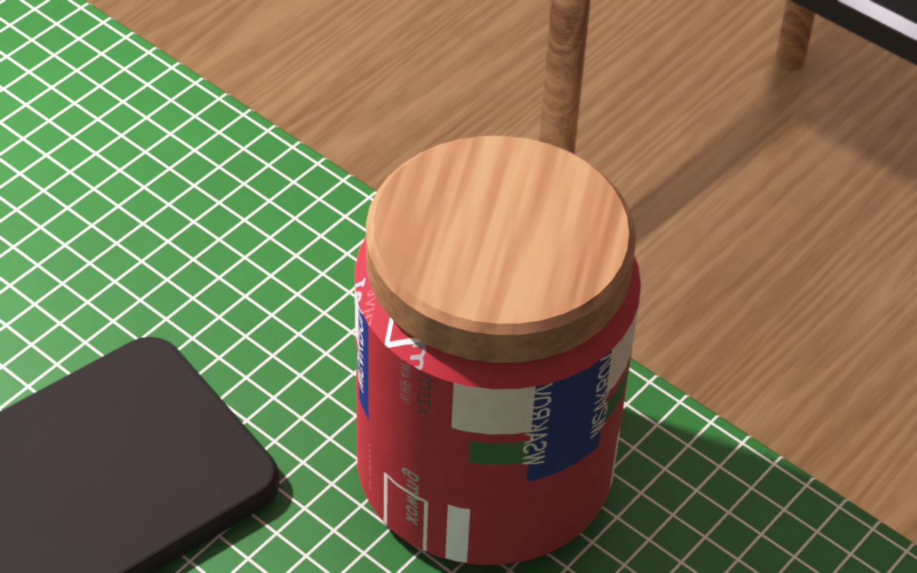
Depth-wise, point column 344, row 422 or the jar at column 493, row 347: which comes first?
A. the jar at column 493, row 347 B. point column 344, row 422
A
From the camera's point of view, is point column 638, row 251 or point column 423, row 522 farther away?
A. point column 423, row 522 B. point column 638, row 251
B
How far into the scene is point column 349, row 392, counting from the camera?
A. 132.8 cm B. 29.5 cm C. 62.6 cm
C
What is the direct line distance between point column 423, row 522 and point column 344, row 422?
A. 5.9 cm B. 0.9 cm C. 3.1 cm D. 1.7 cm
A
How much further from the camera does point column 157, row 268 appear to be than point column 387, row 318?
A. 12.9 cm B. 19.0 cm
A
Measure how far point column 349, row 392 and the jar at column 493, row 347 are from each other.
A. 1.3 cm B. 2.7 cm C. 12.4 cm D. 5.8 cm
C
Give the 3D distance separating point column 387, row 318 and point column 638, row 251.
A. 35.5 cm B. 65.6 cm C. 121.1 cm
C
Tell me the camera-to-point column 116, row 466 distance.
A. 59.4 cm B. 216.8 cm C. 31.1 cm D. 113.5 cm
A
